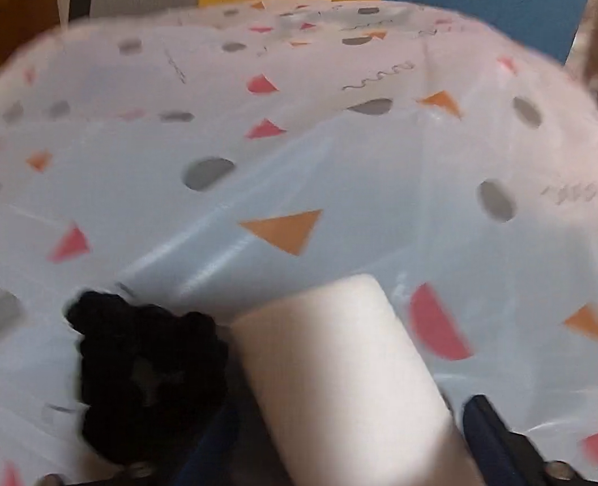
closer to camera: point 505,56 or the white sponge block at 352,408? That would be the white sponge block at 352,408.
Checking: how far is point 431,255 from my camera right now? Estimated at 15.8 cm.
Work out how far point 308,156 is from the camera's viewpoint. Somewhere near 17.8 cm.
Is point 558,325 more remote from the camera than point 167,158? No
